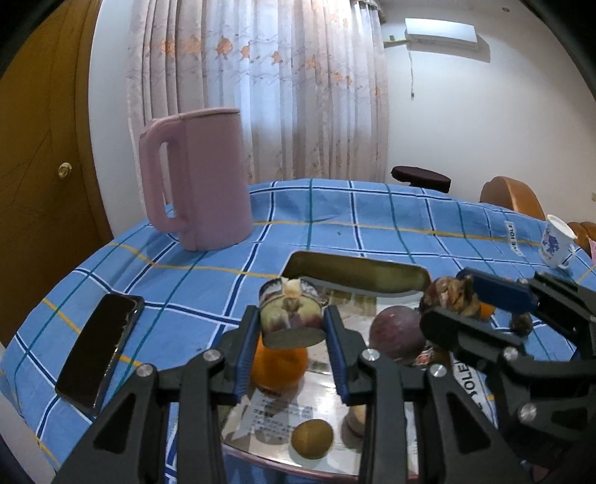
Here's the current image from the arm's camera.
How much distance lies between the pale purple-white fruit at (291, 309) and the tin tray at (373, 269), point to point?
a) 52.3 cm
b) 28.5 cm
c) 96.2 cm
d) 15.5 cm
d
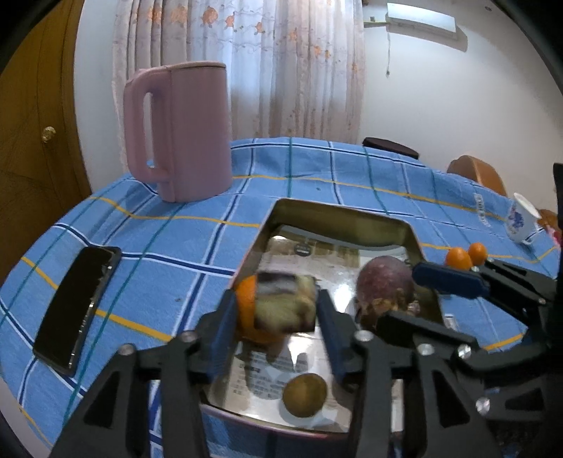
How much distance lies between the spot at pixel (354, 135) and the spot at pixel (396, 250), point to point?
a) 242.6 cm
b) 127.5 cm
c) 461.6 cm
a
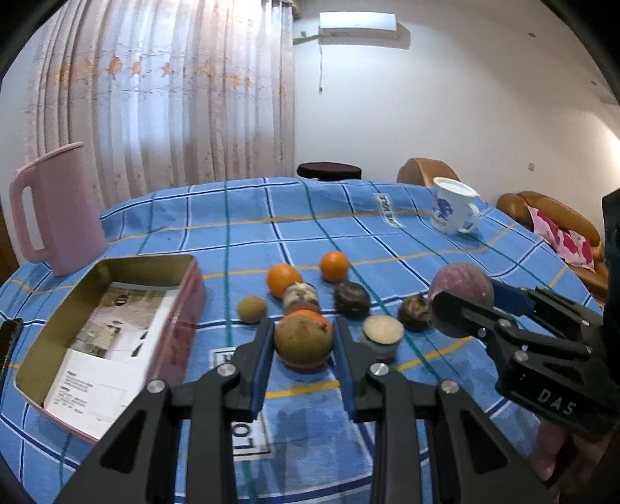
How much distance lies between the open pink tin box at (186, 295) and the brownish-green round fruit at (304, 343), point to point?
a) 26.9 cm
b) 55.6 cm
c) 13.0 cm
c
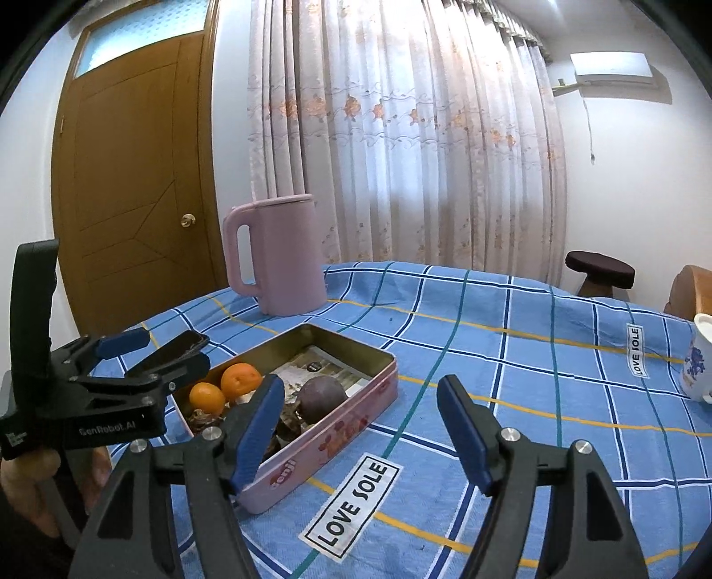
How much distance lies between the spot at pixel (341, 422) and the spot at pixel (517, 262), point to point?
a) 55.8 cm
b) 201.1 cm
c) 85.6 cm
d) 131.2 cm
b
